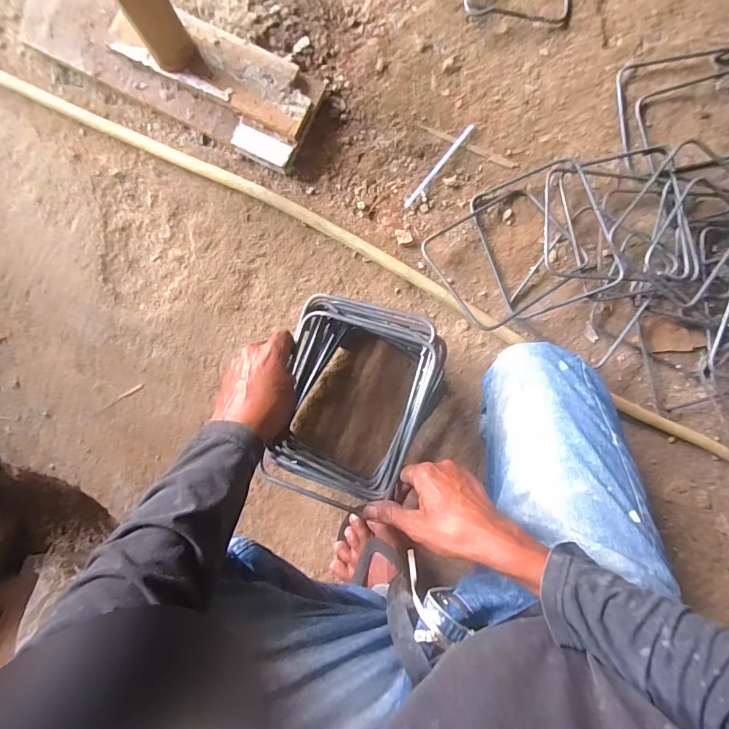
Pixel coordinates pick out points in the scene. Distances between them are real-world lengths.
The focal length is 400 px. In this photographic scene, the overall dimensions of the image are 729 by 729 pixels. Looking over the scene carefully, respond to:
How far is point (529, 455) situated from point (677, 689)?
9.50 inches

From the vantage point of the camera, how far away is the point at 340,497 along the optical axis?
0.647 meters

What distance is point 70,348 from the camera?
2.116 ft

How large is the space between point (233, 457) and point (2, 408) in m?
0.556

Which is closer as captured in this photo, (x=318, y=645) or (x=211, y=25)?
(x=318, y=645)

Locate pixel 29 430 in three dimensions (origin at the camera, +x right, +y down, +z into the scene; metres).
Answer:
(-0.541, 0.107, 0.653)

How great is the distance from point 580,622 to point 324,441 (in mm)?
412

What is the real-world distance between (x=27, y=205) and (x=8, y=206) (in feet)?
0.113

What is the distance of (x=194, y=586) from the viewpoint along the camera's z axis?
1.009 feet

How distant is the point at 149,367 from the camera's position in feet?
2.112

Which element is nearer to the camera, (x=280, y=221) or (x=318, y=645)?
(x=318, y=645)

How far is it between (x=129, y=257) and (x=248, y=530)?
47.2 centimetres

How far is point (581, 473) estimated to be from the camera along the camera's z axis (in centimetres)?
44.8

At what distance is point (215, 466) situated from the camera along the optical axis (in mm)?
338

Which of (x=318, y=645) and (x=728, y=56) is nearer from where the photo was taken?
(x=318, y=645)

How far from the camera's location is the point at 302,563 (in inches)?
25.45

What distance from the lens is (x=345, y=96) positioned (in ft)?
2.122

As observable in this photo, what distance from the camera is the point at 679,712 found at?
29.0 cm

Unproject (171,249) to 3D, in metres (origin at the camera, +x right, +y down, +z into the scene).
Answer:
(-0.302, -0.180, 0.633)

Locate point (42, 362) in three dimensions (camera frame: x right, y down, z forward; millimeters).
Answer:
(-520, -3, 653)

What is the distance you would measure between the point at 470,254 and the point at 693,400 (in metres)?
0.436
